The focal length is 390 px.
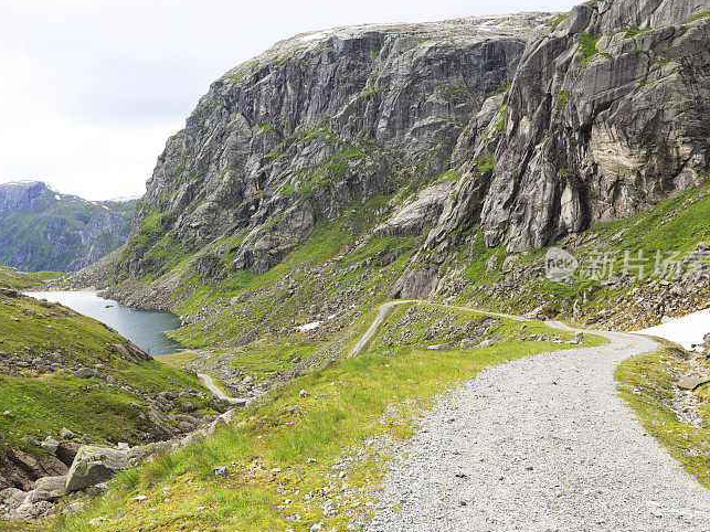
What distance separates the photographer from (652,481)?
452 inches

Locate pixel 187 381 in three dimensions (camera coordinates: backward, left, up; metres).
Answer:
(-60.95, 26.73, -18.37)

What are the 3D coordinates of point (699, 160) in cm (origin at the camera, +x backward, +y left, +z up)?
(-7679, -6741, 2064)

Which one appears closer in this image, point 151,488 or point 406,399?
point 151,488

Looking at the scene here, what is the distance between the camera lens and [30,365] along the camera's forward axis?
129ft

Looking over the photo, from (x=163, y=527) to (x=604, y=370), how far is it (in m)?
27.8

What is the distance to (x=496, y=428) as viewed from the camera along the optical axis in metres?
15.4

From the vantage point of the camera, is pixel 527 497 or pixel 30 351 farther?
pixel 30 351

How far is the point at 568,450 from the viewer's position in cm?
1337

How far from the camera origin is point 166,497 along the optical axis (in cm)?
1123

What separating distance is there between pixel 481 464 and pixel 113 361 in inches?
2184

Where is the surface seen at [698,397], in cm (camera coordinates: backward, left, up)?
(-2106, -1838, -707)

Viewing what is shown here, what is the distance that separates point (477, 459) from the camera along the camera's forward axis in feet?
41.9

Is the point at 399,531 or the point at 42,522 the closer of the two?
the point at 399,531

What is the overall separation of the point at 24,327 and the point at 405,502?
185 feet

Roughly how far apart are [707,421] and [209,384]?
74.1m

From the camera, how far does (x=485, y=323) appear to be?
226 ft

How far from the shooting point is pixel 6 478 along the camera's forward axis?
22.3m

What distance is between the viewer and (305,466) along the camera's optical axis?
40.4 ft

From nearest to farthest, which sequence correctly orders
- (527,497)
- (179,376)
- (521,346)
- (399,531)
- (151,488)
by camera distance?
(399,531) → (527,497) → (151,488) → (521,346) → (179,376)

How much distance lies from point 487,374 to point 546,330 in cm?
3541

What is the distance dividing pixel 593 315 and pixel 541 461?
2297 inches

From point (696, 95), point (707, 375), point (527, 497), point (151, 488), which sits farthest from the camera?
point (696, 95)
